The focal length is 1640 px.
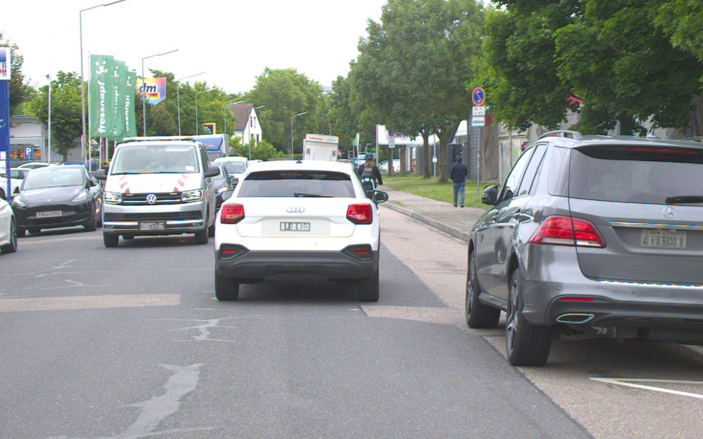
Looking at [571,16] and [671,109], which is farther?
[571,16]

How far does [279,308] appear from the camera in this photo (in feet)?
55.0

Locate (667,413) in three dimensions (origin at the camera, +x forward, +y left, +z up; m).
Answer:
(10.31, -1.99, -1.21)

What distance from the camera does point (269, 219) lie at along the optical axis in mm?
16791

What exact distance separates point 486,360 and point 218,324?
3361 millimetres

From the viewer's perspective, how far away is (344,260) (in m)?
16.7

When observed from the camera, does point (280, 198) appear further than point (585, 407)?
Yes

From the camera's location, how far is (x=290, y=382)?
11.0 metres

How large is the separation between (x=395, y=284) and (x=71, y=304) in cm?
435

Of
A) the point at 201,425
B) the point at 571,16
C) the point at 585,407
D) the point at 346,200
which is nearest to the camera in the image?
the point at 201,425

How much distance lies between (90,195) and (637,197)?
27444 millimetres

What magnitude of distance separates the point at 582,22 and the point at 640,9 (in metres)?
7.48

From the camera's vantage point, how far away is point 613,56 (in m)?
34.3

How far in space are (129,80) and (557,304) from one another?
2735 inches

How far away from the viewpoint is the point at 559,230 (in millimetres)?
11712

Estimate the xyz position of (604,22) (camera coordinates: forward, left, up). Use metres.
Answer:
(40.36, -6.25, 4.86)

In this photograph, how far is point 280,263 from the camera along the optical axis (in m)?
16.7

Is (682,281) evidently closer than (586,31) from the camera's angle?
Yes

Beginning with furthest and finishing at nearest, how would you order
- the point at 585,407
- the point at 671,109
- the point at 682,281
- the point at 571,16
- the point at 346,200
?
1. the point at 571,16
2. the point at 671,109
3. the point at 346,200
4. the point at 682,281
5. the point at 585,407

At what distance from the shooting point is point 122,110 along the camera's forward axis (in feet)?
260

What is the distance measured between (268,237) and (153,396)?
20.5ft

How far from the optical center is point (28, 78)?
65.6 meters

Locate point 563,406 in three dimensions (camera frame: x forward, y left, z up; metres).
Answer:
(10.46, -1.35, -1.19)
